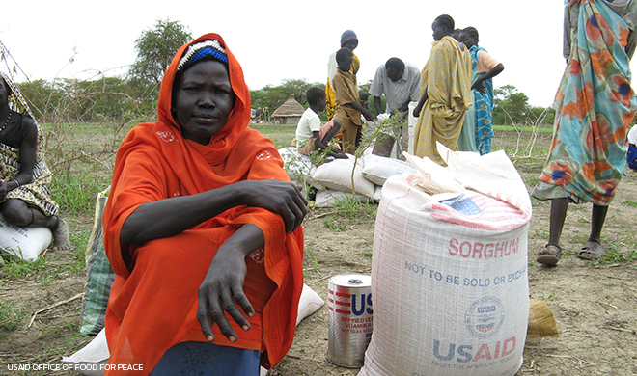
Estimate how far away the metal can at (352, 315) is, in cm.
168.9
